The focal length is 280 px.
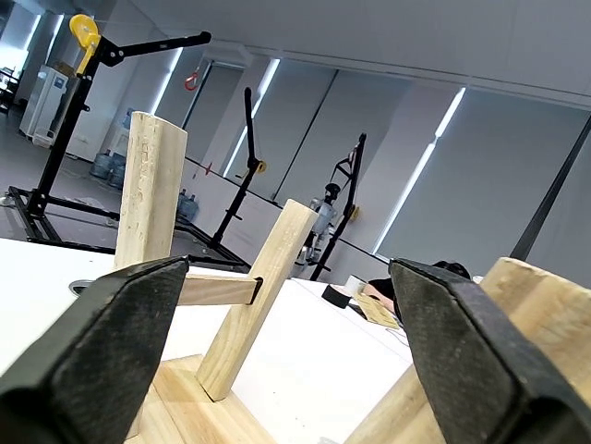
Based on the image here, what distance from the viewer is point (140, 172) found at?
0.161 metres

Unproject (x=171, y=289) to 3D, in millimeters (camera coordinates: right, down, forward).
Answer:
(-39, 15, 89)

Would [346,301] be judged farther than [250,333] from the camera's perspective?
Yes

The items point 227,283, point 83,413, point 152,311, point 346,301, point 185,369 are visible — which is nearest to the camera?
point 83,413

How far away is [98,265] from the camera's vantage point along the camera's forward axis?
436 millimetres

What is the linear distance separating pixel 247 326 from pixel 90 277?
27.4 centimetres

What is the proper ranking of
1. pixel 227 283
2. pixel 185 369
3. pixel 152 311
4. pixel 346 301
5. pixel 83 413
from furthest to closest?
pixel 346 301
pixel 185 369
pixel 227 283
pixel 152 311
pixel 83 413

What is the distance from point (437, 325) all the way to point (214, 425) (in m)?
0.266

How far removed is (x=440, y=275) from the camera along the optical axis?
0.076 meters

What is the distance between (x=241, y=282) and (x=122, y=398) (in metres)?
0.188

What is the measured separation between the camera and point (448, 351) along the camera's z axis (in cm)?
6.5

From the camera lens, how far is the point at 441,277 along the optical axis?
74mm

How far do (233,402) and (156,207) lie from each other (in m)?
0.234

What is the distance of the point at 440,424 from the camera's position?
6.7 centimetres

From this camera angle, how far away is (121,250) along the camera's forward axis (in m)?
0.154

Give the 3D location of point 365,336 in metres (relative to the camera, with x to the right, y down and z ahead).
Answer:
(0.191, 0.259, 0.772)

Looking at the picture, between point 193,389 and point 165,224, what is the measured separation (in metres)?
0.207

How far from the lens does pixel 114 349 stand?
2.40 inches

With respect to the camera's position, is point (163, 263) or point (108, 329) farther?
point (163, 263)

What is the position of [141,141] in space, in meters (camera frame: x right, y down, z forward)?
(-0.088, -0.057, 0.160)

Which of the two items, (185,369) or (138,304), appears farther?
(185,369)

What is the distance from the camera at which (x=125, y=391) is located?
0.213 feet

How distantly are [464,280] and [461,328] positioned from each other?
0.052ft
